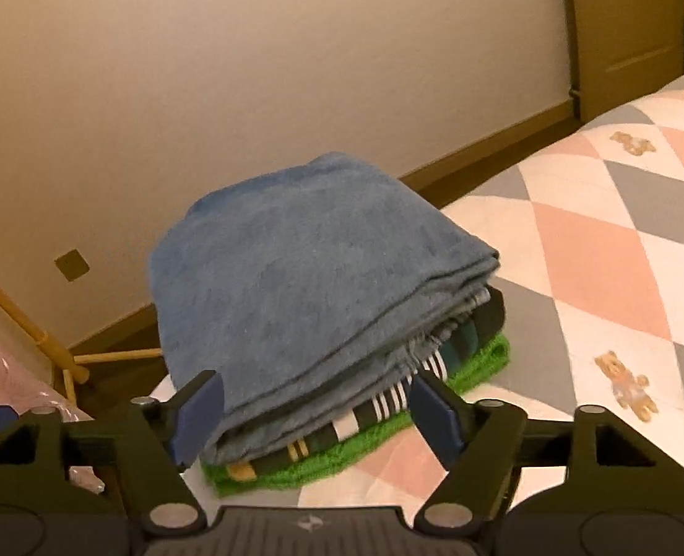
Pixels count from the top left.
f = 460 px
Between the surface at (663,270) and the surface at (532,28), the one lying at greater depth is the surface at (532,28).
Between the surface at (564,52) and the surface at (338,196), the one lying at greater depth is the surface at (564,52).
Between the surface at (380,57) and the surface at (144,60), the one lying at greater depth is the surface at (380,57).
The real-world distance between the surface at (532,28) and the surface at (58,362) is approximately 1.811 m.
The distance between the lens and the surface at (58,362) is 1.068 m.
